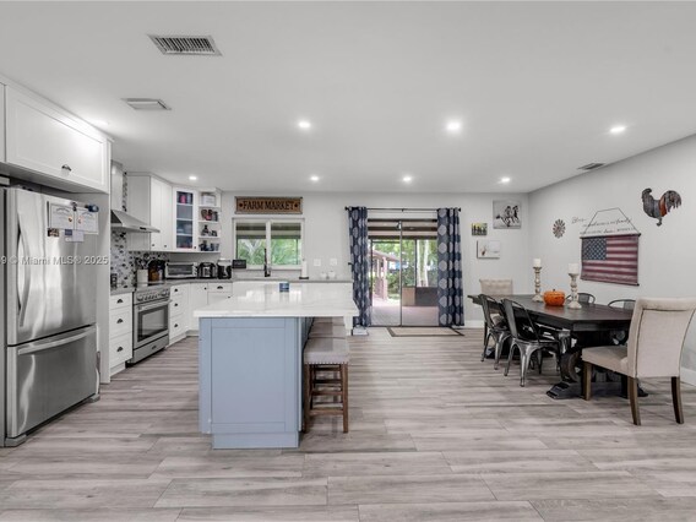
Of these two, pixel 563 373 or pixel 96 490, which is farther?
pixel 563 373

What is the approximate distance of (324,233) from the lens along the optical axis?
6697 mm

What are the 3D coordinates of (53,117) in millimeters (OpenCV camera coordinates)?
(-2349, -1148, 2846)

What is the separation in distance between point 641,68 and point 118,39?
10.7 feet

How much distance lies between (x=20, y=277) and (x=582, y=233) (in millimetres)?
6424

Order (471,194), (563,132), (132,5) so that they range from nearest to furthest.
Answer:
(132,5)
(563,132)
(471,194)

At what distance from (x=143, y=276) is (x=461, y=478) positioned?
474 centimetres

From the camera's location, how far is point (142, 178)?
5.15 metres

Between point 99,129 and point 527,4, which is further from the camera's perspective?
point 99,129

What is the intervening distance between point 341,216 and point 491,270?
9.90ft

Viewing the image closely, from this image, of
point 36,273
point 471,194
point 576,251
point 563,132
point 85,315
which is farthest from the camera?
point 471,194

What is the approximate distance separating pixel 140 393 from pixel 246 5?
3304 mm

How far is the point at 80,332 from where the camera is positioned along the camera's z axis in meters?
2.95

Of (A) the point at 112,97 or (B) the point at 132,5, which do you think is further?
(A) the point at 112,97

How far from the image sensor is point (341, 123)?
331 centimetres

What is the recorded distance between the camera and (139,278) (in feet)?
16.7

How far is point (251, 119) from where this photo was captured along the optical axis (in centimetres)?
324

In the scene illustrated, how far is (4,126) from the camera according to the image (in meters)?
2.44

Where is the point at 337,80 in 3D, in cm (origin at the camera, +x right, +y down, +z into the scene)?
(-7, -126, 252)

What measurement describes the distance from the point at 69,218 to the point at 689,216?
5.80 meters

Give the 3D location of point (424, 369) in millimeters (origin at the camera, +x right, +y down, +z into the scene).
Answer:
(882, 1249, 4177)

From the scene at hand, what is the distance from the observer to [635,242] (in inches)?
174

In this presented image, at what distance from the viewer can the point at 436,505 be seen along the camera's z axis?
6.14ft
